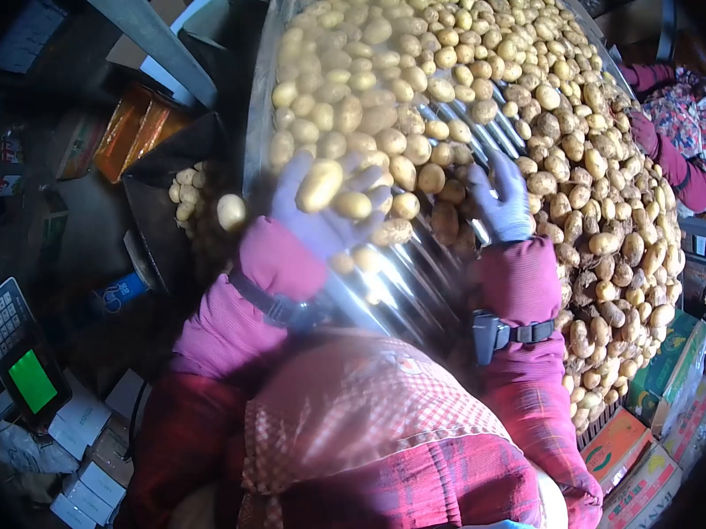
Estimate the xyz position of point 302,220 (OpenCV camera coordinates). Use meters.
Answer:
(-0.051, -0.045, 0.272)

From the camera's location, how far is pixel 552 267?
9.61 inches

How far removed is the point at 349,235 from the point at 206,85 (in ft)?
1.637

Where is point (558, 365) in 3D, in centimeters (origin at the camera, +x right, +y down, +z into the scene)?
(25.4, 12.6, 24.7)

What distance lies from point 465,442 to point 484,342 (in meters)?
0.191

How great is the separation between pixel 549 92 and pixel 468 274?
37.8 cm

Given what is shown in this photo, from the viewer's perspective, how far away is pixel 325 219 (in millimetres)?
287

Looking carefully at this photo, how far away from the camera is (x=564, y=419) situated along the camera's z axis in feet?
0.577

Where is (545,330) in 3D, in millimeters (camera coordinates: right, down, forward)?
(227, 79, 255)

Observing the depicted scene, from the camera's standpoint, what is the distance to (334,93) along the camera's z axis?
0.323m

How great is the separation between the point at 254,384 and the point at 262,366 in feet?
0.077

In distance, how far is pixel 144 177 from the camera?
471mm

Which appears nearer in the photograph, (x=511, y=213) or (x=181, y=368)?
(x=181, y=368)

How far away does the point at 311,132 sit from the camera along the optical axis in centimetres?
34.1

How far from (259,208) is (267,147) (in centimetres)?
8.7

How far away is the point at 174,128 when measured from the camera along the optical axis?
710 mm

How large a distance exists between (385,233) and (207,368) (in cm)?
27.5

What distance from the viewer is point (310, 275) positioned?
28.2 cm

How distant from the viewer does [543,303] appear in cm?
25.1
